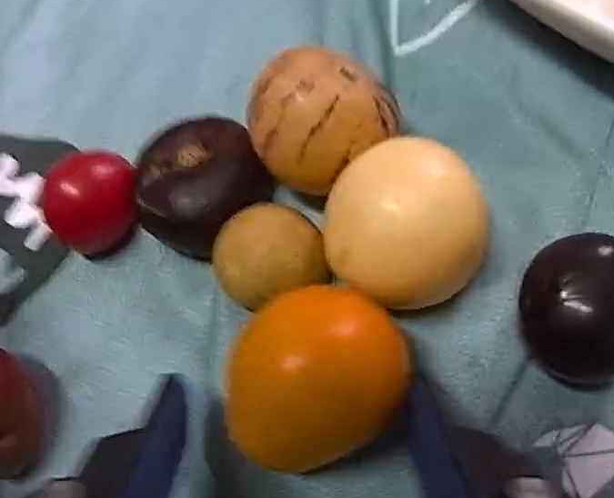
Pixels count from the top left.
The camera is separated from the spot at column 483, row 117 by 15.1 cm.
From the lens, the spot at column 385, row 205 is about 11.7 cm away.
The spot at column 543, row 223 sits 13.3 cm from the camera.
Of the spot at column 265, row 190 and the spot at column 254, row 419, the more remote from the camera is the spot at column 265, row 190.
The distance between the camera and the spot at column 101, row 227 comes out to 15.6 cm.
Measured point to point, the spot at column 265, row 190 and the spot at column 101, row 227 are 5.0 cm apart.
